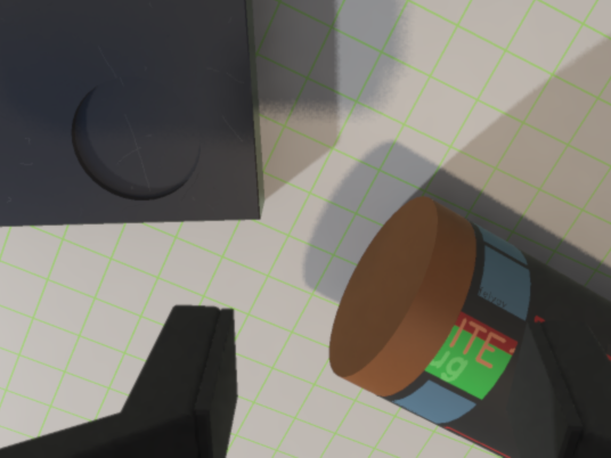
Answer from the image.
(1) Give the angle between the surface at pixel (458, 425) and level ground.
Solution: 37 degrees
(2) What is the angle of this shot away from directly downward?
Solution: 24 degrees
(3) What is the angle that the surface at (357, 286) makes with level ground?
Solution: 90 degrees
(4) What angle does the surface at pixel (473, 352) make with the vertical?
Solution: 75 degrees
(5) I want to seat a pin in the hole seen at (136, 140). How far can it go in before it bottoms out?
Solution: 3 millimetres
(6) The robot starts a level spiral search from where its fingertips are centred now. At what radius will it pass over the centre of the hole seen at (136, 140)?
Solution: 74 millimetres
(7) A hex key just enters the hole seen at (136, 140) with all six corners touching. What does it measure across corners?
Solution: 44 millimetres
